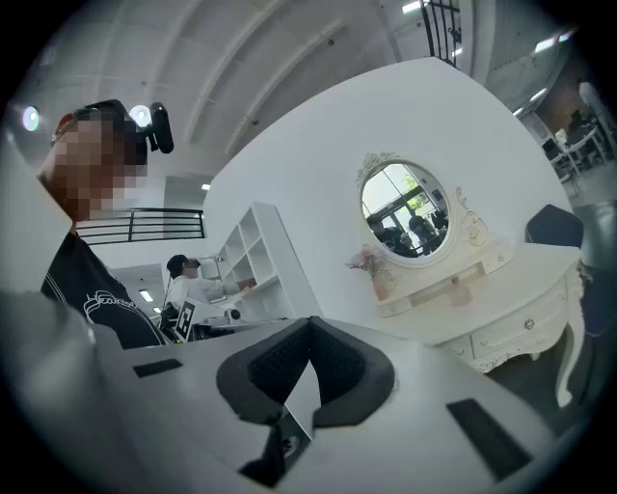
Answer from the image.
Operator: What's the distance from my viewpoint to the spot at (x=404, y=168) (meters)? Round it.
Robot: 0.69 meters
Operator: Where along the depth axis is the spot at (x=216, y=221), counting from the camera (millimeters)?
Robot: 2295 millimeters
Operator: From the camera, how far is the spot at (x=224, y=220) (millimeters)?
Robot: 2077 millimeters
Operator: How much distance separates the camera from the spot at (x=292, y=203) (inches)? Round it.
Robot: 48 inches
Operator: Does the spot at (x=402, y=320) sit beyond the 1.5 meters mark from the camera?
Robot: no
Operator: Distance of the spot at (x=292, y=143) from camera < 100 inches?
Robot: yes
